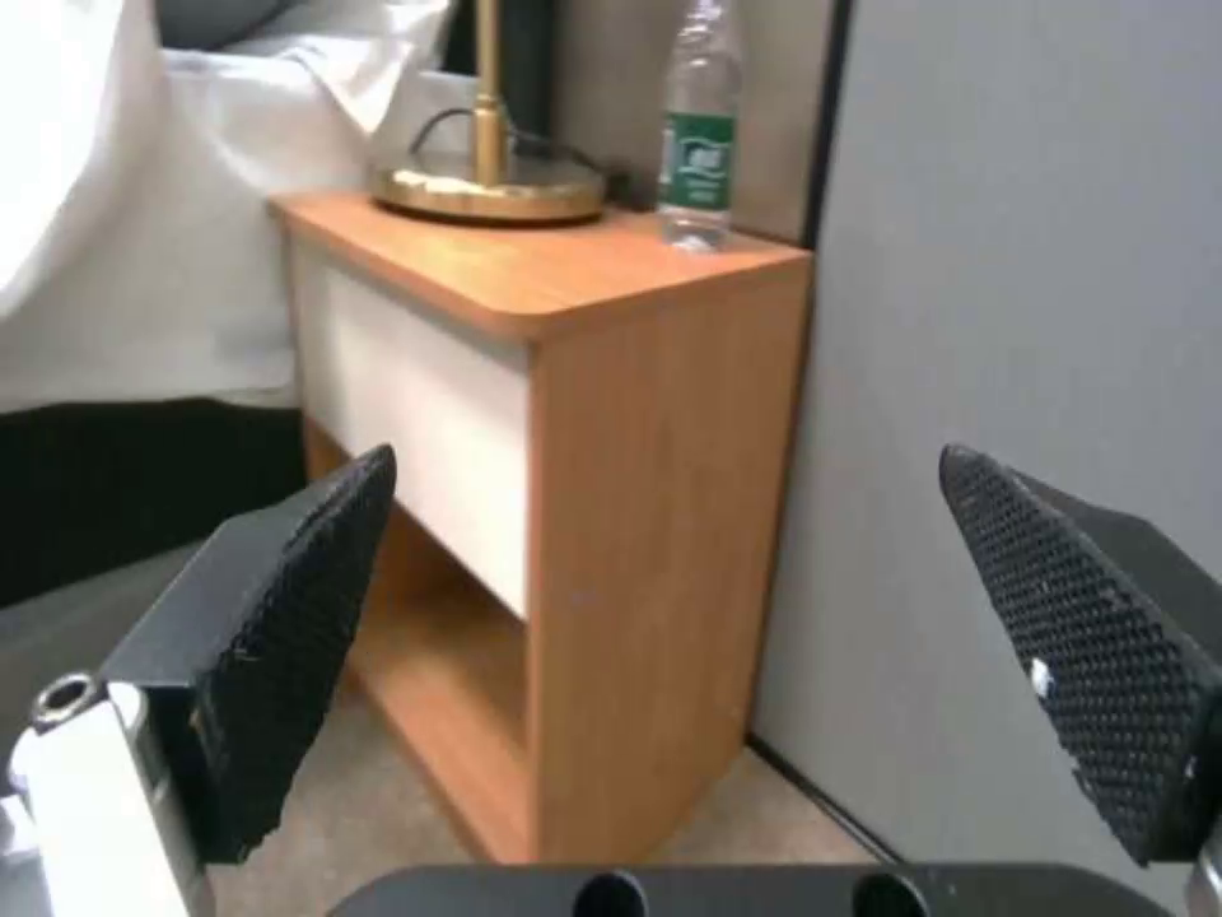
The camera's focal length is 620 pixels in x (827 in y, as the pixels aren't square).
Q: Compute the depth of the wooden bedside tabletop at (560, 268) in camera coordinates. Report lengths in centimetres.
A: 43.2 cm
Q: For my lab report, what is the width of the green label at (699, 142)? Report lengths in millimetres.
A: 56 mm
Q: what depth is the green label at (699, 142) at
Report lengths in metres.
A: 0.497 m
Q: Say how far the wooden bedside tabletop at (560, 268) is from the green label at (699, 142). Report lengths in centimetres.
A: 15.4 cm
